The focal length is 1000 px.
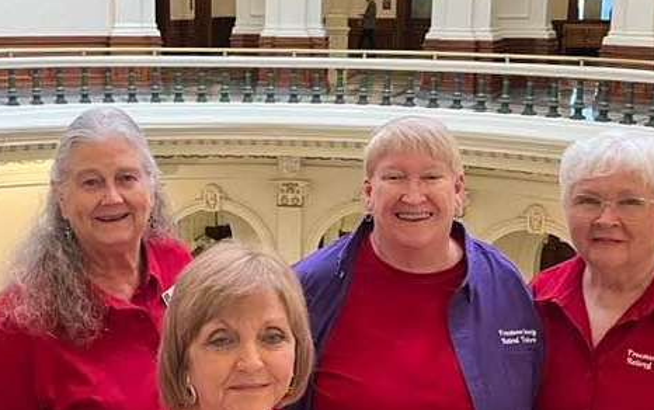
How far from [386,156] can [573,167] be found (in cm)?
46

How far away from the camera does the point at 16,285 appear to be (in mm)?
2195

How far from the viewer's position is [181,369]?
6.01 ft

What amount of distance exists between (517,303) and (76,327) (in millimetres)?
1076

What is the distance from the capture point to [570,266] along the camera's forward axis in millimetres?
2654

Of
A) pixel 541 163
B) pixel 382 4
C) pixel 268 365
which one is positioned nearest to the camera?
pixel 268 365

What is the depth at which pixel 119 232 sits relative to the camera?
7.62ft

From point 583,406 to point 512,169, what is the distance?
11.8 metres

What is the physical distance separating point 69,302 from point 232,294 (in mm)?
542

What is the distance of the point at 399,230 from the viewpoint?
2485 millimetres

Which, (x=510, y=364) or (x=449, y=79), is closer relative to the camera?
(x=510, y=364)

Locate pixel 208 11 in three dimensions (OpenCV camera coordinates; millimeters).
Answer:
(-2941, -4777, 24462)

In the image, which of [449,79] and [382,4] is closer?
[449,79]

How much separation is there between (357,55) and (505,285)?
13336 mm

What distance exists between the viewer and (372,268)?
2.56 m

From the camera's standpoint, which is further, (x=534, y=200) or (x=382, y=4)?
(x=382, y=4)

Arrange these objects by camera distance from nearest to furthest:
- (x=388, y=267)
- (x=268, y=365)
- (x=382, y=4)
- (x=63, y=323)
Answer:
(x=268, y=365) → (x=63, y=323) → (x=388, y=267) → (x=382, y=4)

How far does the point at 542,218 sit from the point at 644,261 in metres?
13.6

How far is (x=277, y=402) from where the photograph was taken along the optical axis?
186cm

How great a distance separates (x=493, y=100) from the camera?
1438 centimetres

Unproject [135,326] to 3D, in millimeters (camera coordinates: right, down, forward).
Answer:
(-447, 283, 2301)

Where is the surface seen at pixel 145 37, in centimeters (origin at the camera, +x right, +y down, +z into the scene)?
(-347, -320, 1878)

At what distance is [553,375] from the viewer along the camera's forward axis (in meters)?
2.45
